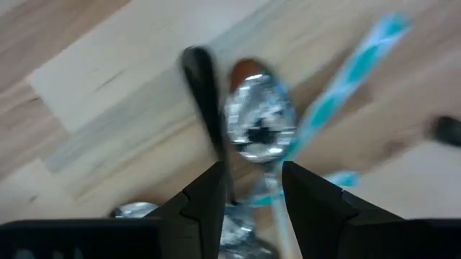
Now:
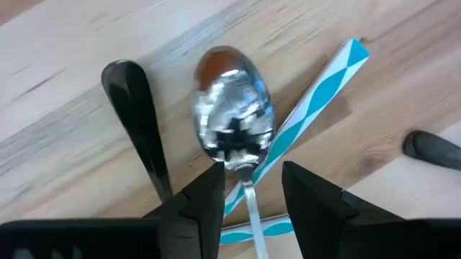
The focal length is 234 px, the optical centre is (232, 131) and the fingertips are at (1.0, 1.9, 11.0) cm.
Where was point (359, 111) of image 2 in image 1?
[384, 97]
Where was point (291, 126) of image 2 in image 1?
[319, 112]
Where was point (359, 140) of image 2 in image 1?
[384, 125]
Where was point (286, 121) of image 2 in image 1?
[313, 107]
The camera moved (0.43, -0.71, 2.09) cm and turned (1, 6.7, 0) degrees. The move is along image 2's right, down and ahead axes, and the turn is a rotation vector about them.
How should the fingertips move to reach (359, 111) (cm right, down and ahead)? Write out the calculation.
Same point in image 1: (384, 97)
Lens distortion: small, but the point shifts too little to triangulate reliably
Depth ≈ 14.1 cm
Right of the camera = (x - centre x) · depth / focal length = (359 - 232) · 14.1 / 234 = 7.7 cm
Down from the camera = (y - centre y) · depth / focal length = (111 - 131) · 14.1 / 234 = -1.2 cm
From the fingertips = (right, down, depth) - fingertips = (7.7, -1.2, 14.1) - (1.0, 1.9, 11.0) = (6.7, -3.1, 3.1) cm
Would the fingertips close on that exact spot? no
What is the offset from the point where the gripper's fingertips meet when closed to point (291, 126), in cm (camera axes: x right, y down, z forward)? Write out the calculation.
Same point in image 1: (319, 112)
Lens distortion: small, but the point shifts too little to triangulate reliably
Depth ≈ 12.4 cm
Right of the camera = (x - centre x) · depth / focal length = (291 - 232) · 12.4 / 234 = 3.1 cm
Down from the camera = (y - centre y) · depth / focal length = (126 - 131) · 12.4 / 234 = -0.3 cm
From the fingertips = (right, down, depth) - fingertips = (3.1, -0.3, 12.4) - (1.0, 1.9, 11.0) = (2.1, -2.2, 1.4) cm
Would the fingertips close on that exact spot? no
